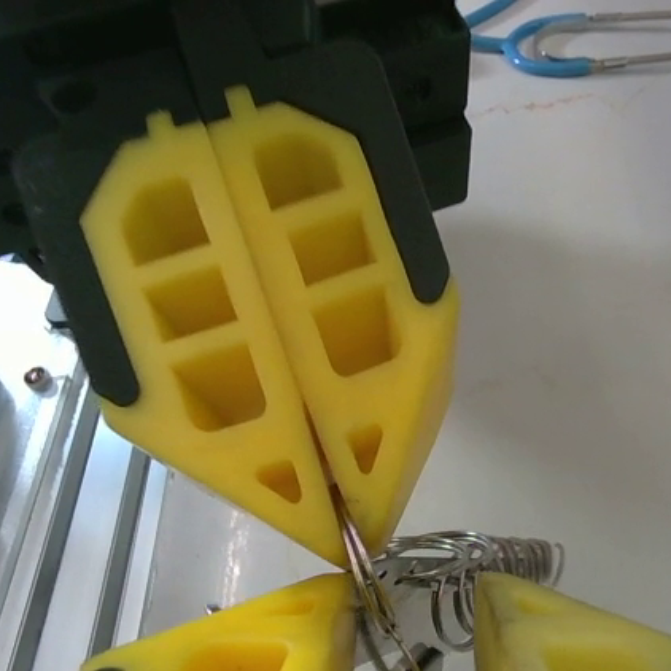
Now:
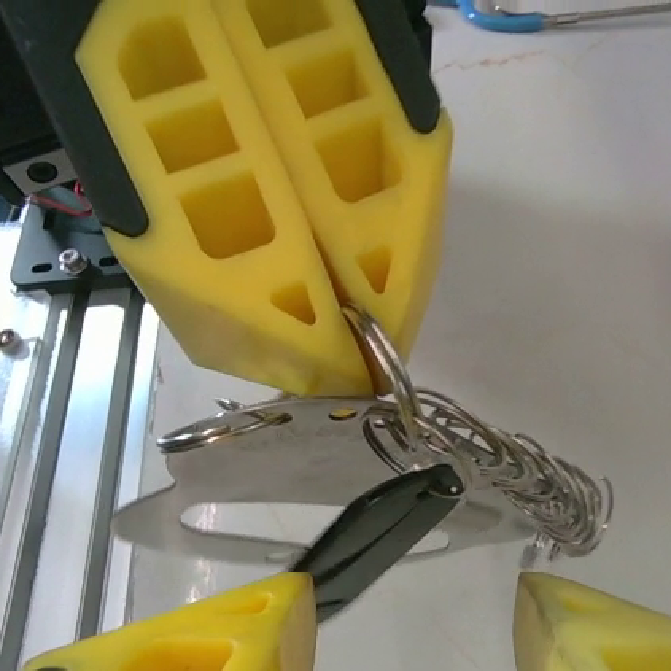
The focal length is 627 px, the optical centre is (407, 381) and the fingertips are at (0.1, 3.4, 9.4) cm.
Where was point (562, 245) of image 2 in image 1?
[608, 291]
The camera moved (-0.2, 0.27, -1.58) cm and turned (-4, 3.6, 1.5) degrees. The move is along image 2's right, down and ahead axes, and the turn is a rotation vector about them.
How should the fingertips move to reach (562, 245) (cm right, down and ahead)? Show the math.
Same point in image 1: (608, 291)
Lens distortion: small
Without the rotation = (608, 291) rotated by (4, -3.6, -1.5) degrees = (565, 243)
Disparity in x = 565 - 562 = 3 px, too small to triangulate
Depth ~ 32.5 cm
Right of the camera = (x - centre x) * depth / focal length = (562 - 407) * 32.5 / 627 = 8.0 cm
Down from the camera = (y - centre y) * depth / focal length = (245 - 381) * 32.5 / 627 = -7.0 cm
From the fingertips = (right, down, depth) - fingertips = (8.0, -7.0, 32.5) - (0.1, 3.4, 9.4) = (7.9, -10.4, 23.1) cm
If I closed now, would that point be between the fingertips? no
